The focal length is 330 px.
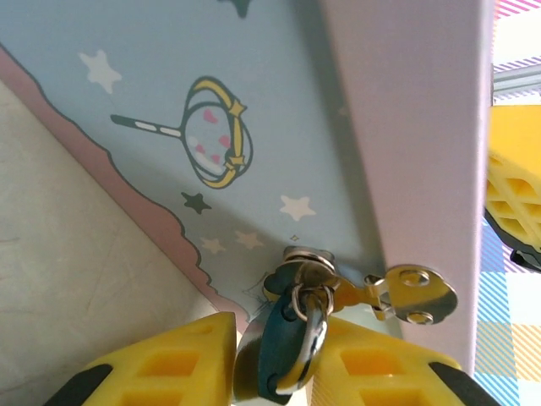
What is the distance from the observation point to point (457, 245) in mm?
60

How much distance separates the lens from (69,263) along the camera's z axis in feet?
0.225

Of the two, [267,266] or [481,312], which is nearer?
[267,266]

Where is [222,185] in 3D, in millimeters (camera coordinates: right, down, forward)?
(-9, -4, 67)

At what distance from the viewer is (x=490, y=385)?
22.12 inches

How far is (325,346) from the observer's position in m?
0.070

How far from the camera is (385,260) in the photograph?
0.070m

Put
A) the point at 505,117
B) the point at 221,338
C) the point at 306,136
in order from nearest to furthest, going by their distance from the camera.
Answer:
the point at 306,136 → the point at 221,338 → the point at 505,117

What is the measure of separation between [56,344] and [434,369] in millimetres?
73

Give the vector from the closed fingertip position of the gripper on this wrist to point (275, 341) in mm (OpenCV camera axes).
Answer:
(1, -6, -23)

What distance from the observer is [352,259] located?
0.073 m

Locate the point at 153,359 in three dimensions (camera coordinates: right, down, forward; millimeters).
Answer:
(-23, 32, 68)

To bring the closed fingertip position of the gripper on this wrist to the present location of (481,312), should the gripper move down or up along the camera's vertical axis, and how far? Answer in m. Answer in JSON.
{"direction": "down", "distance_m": 0.162}

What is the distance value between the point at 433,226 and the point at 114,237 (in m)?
0.069

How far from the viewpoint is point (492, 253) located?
2.019 feet

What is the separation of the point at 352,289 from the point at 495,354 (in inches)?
26.24

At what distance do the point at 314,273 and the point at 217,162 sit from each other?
3.3cm

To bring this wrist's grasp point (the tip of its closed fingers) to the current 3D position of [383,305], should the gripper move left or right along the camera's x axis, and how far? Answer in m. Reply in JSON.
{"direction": "right", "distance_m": 0.026}

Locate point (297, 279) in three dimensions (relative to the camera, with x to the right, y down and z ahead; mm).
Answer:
(7, 17, 76)

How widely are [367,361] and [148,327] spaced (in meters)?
0.055

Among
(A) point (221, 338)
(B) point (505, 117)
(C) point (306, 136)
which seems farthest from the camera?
(B) point (505, 117)

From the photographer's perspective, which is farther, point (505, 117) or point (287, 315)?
point (505, 117)

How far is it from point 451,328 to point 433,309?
0.051 ft

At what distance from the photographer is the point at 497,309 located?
588mm

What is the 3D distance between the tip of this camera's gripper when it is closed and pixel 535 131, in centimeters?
11.6

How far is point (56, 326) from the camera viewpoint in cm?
6.5

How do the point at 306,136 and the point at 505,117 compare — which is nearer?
the point at 306,136
